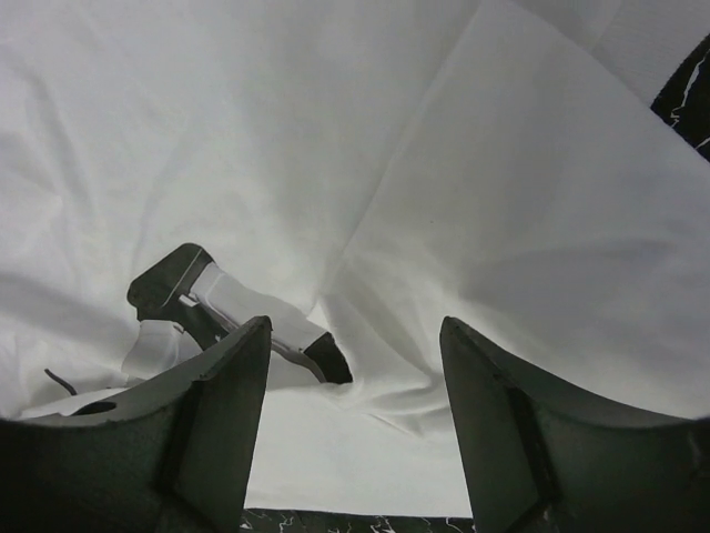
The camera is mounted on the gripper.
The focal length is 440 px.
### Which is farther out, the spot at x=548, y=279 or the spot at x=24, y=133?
The spot at x=24, y=133 is further.

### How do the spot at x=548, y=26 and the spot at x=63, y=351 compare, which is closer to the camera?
Should be the spot at x=548, y=26.

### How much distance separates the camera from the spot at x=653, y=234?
Looks like 5.4 in.

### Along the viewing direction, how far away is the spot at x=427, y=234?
Its depth is about 6.4 in.

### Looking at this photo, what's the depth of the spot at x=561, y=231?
5.8 in.

